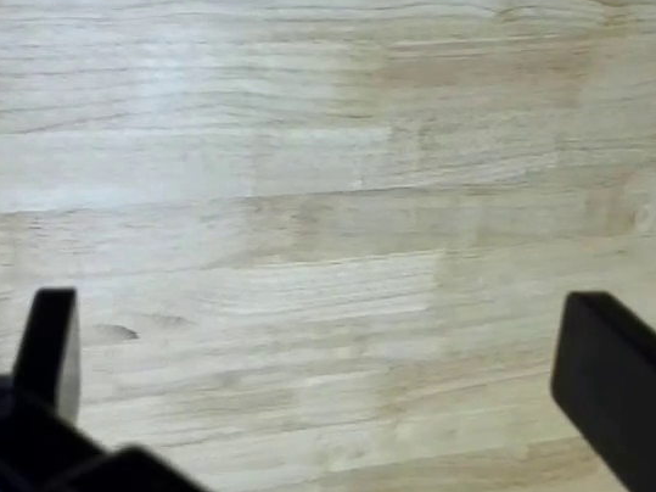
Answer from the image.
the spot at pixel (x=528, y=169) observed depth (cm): 64
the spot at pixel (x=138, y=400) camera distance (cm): 61
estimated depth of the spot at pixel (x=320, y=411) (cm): 69
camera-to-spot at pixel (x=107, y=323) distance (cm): 57
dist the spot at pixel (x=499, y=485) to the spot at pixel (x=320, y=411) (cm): 21
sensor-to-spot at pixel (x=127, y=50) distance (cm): 48
